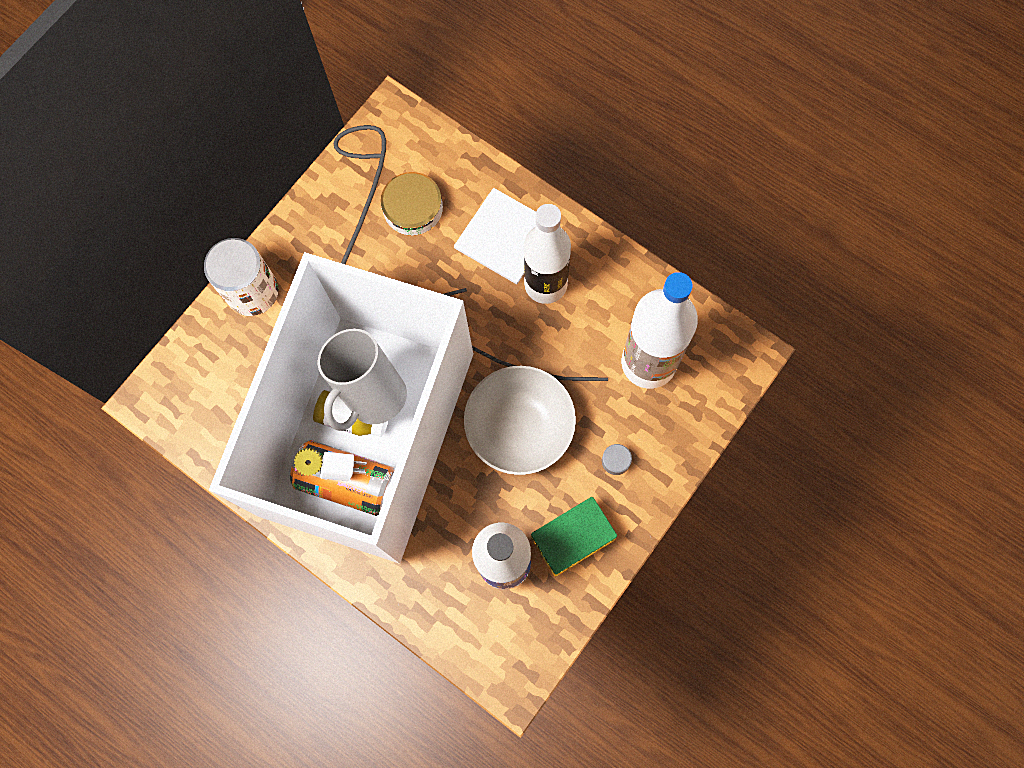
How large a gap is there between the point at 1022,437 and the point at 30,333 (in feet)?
6.064

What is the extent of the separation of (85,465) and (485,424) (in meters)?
1.136

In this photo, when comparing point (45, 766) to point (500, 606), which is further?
point (45, 766)

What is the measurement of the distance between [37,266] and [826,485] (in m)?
1.501

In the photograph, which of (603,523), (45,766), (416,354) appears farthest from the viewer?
(45,766)

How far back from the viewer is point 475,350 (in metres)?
1.447

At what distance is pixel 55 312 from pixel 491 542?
0.771m

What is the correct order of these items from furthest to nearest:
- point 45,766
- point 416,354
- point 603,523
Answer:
1. point 45,766
2. point 416,354
3. point 603,523

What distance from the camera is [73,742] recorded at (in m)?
2.030

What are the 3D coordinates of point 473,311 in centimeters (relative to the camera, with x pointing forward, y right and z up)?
(146.7, -5.3, 10.1)

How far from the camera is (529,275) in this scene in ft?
4.562

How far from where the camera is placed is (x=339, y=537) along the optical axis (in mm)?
1249

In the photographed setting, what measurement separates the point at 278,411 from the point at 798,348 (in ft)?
4.132

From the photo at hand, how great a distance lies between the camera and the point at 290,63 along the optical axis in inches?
65.04

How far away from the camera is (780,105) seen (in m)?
2.349

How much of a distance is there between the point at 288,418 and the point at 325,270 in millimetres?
216

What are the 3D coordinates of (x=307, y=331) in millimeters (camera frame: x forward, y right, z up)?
(1336, -259, 66)

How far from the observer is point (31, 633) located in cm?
208.5

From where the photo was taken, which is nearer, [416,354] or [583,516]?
[583,516]

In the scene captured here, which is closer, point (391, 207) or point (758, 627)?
point (391, 207)

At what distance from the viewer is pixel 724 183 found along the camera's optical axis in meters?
2.304

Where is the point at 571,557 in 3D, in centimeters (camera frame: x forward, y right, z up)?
(133.9, 7.5, -22.0)

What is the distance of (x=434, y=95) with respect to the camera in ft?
7.784
